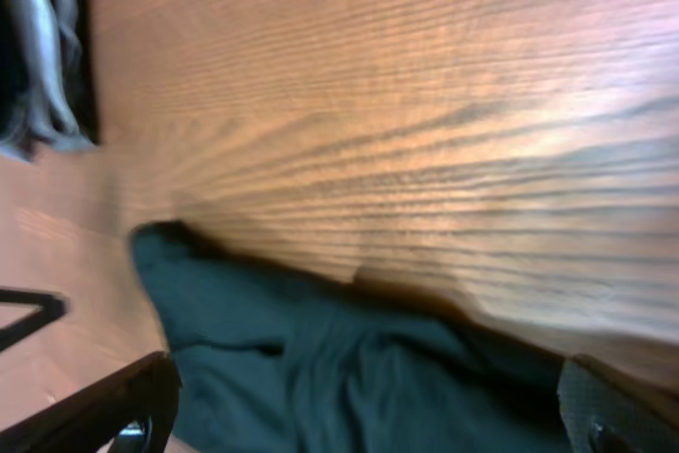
If I wanted my jaws lined up with the cloth at column 320, row 375, how far would I slide sideways?
[a] right 29 mm [b] left 29 mm

[b] left 29 mm

